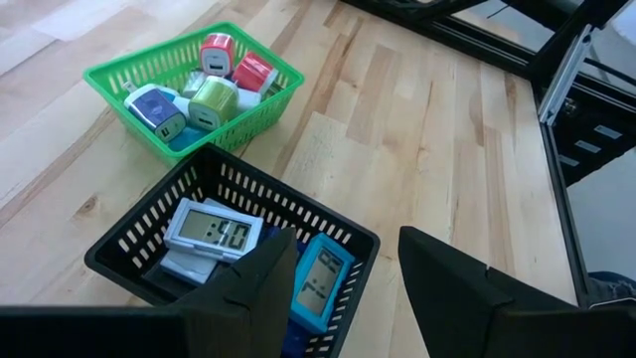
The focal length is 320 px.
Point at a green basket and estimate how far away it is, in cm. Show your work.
Location: (160, 65)
Edge pixels: (123, 122), (288, 64)
Size in the image = √((288 - 123)² + (122 - 64)²) = 175 px
True size ≈ 15.6 cm
Depth = focal length × true size / size in the image = 320 × 15.6 / 175 = 28.5 cm
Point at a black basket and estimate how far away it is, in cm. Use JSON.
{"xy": [213, 175], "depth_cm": 26.0}
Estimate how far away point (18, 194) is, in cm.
24.1
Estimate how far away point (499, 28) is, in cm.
62.5
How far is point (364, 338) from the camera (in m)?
0.247
